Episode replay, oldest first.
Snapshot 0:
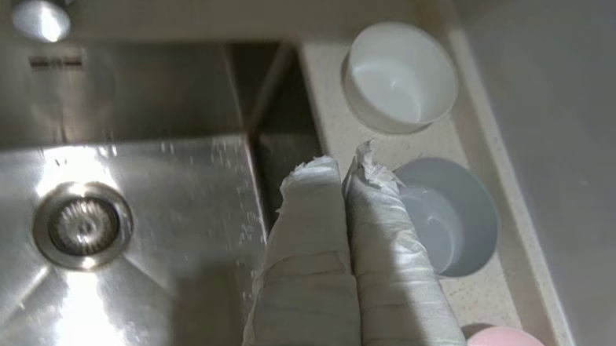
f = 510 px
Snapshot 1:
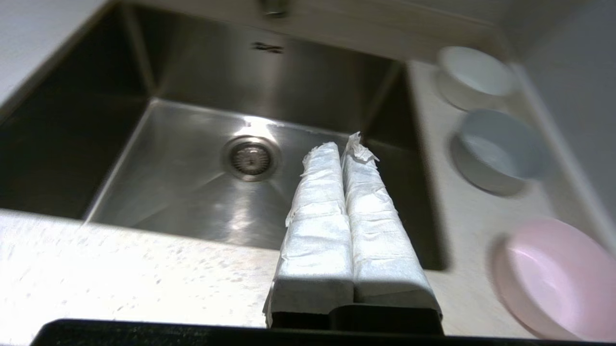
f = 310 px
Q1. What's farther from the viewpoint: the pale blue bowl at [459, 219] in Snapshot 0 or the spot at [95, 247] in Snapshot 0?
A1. the spot at [95, 247] in Snapshot 0

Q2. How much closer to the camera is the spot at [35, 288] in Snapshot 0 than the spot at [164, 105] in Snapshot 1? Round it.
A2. 9 cm

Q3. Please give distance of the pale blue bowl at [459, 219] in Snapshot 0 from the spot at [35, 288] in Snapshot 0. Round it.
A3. 50 cm

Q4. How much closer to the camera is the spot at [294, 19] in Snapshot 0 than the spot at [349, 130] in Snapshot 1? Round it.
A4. 12 cm

